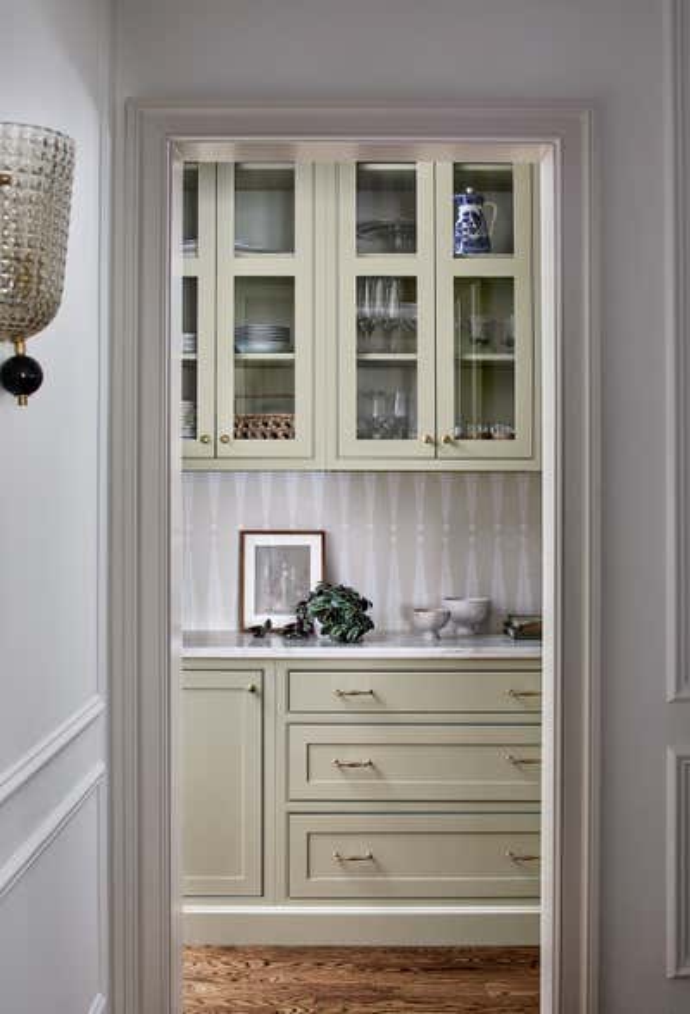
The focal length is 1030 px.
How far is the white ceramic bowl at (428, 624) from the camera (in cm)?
336.1
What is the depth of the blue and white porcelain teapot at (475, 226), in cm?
324.0
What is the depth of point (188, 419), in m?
3.277
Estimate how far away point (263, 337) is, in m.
3.273
